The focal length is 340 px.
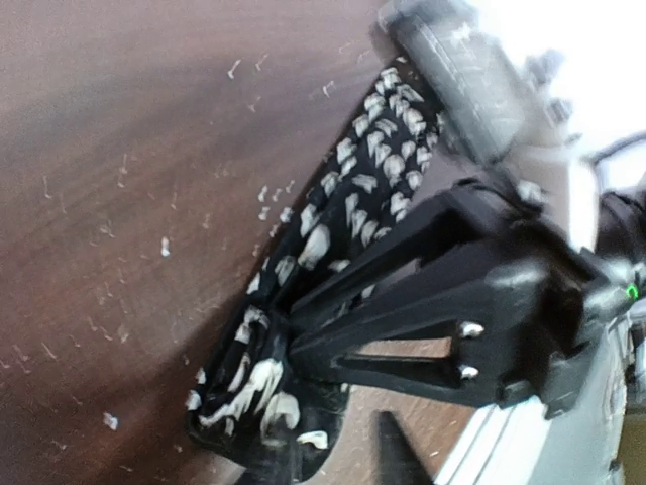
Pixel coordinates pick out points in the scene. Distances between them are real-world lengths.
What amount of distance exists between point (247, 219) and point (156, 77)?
9.1cm

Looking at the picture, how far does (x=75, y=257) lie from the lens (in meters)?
0.106

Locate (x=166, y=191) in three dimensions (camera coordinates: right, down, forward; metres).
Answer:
(-0.073, -0.026, 0.135)

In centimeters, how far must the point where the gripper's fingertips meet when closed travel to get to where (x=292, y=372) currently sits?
3.1

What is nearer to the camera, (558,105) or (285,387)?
(558,105)

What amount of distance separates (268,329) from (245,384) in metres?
0.024

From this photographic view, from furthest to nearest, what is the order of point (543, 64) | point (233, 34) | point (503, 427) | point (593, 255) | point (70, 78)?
point (503, 427) > point (233, 34) > point (70, 78) > point (593, 255) > point (543, 64)

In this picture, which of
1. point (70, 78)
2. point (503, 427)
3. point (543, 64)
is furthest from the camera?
point (503, 427)

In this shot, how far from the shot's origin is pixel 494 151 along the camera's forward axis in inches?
3.25

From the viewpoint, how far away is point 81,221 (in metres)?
0.110

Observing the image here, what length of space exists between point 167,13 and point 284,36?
0.082 meters

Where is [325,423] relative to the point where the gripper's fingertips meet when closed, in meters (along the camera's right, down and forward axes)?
(-0.004, 0.010, 0.020)

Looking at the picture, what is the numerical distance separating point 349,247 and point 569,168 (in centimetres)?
11.5

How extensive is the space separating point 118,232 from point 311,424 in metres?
0.106

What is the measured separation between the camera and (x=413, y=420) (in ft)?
0.594

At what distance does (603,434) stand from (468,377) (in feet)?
1.956

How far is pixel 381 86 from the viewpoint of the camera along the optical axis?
0.246 m

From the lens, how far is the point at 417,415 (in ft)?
0.603

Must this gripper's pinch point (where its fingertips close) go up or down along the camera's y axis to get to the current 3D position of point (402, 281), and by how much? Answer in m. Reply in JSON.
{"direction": "up", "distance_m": 0.043}

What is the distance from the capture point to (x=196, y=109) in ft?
0.500

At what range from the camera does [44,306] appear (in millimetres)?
95

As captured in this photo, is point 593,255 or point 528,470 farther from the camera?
point 528,470

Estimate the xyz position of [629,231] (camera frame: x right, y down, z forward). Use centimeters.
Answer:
(11.6, -0.8, 9.7)

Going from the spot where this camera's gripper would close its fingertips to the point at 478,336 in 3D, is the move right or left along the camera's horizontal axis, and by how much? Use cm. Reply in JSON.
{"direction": "right", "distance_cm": 4.5}

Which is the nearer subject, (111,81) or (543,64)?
(543,64)

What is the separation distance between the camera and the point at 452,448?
0.194 meters

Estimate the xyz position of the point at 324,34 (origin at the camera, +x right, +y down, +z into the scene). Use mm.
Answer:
(-6, -169, 228)
